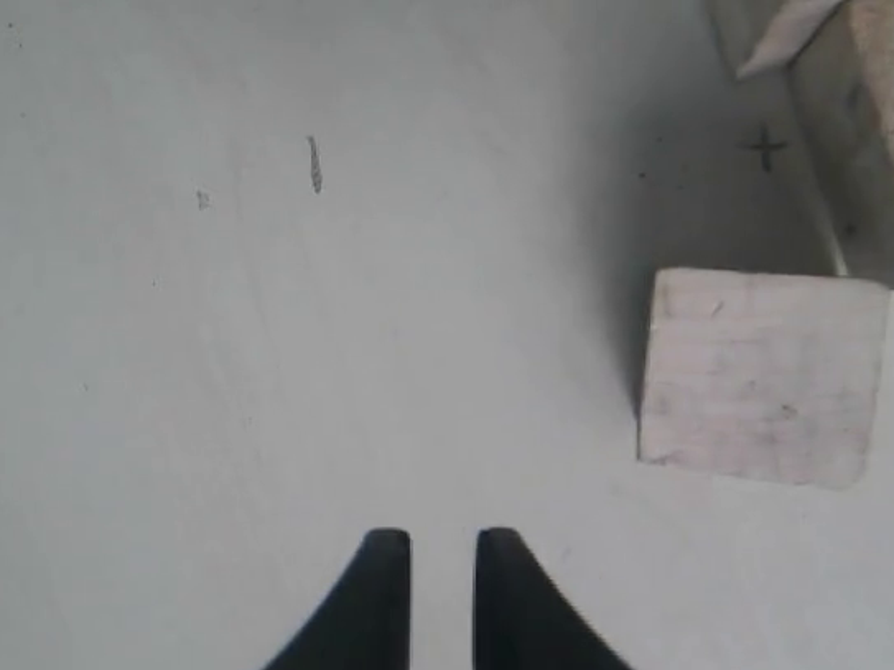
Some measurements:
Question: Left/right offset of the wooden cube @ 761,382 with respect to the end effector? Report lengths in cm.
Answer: right 5.9 cm

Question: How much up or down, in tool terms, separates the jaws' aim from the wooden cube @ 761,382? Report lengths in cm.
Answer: up 1.7 cm

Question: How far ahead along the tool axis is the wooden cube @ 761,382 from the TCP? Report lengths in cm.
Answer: about 4.0 cm

